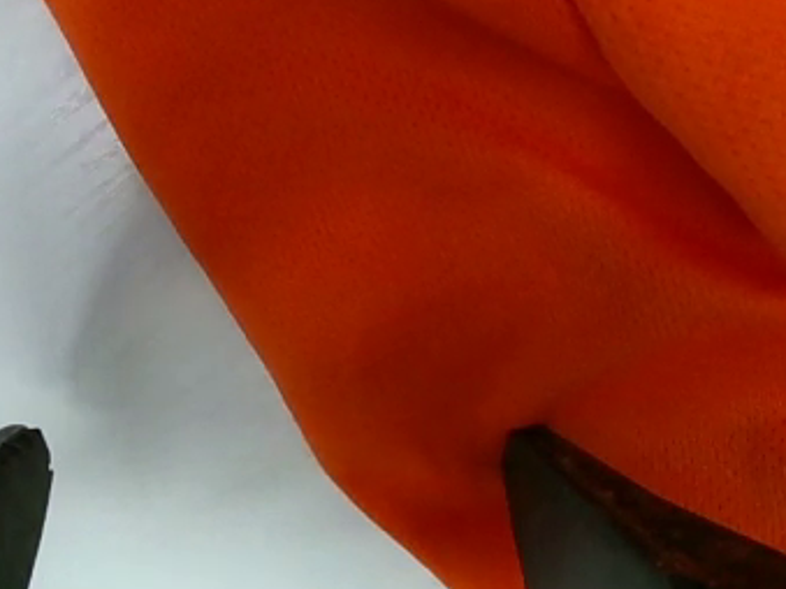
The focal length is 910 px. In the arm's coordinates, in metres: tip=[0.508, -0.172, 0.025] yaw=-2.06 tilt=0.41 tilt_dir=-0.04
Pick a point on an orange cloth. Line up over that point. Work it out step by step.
Orange cloth: at (603, 119)
Spot straight below the gripper: (282, 412)
Offset right in the picture ≈ 0.046 m
Offset up in the picture ≈ 0.055 m
Picture right, in the arm's axes = (cos(yaw), sin(yaw)) = (cos(-2.06), sin(-2.06)) = (-0.470, -0.883)
Picture up, in the arm's axes = (-sin(yaw), cos(yaw)) = (0.883, -0.470)
Move = offset right × picture right + offset up × picture up = 0.046 × (-0.470, -0.883) + 0.055 × (0.883, -0.470) = (0.027, -0.066) m
Target = tip + move = (0.508, -0.172) + (0.027, -0.066) = (0.535, -0.238) m
Distance to move = √(0.027² + (-0.066)²) = 0.071 m
Lined up to begin with (within 0.02 m)? 0.071 ≥ 0.02, so no
